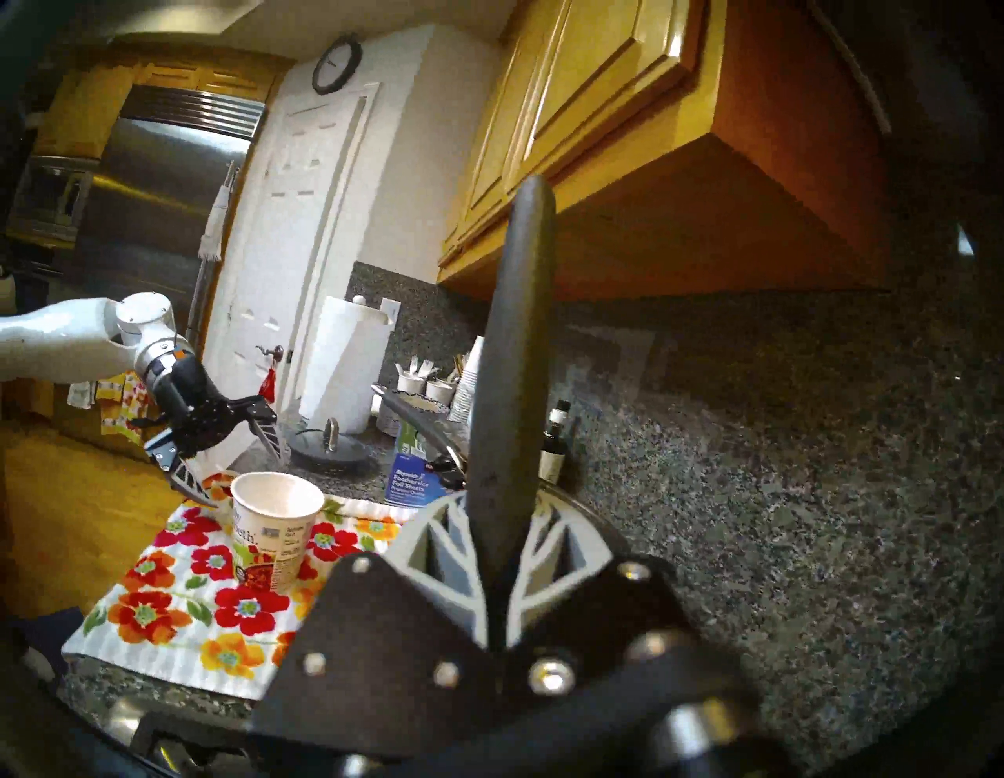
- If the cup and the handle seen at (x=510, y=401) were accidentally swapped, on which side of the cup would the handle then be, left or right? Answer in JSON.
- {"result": "left"}
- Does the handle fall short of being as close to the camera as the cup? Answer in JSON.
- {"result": "no"}
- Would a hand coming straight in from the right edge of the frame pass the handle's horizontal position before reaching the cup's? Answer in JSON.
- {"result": "yes"}
